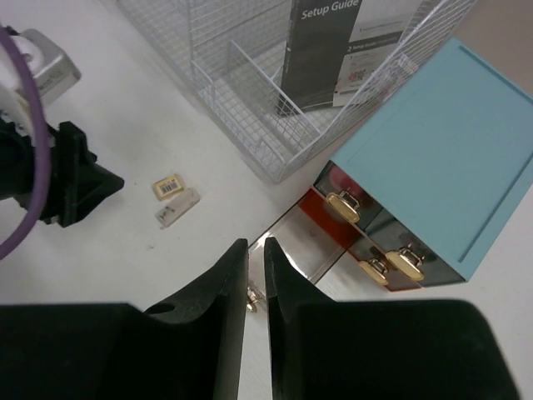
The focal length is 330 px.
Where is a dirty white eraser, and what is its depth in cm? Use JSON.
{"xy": [180, 204], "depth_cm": 41.2}
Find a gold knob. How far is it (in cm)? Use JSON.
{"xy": [343, 203], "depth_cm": 32.1}
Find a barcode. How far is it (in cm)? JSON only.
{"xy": [169, 187], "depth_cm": 41.6}
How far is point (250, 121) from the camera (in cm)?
47.6
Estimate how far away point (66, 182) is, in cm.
28.3
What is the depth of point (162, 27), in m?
0.512
